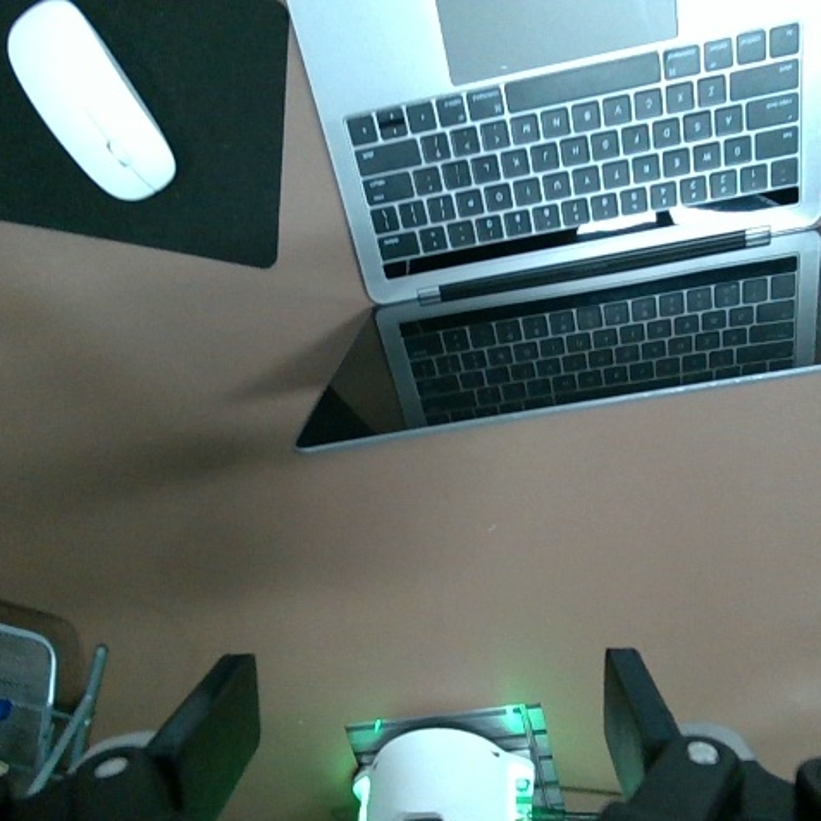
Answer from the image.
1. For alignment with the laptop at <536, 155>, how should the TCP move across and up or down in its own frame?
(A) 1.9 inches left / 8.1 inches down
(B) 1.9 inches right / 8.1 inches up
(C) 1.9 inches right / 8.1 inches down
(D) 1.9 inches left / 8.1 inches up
B
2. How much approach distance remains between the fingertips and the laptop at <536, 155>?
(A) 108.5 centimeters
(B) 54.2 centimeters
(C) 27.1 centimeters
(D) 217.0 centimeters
C
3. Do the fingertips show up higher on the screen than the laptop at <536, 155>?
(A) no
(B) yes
A
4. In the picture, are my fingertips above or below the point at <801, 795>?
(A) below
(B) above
B
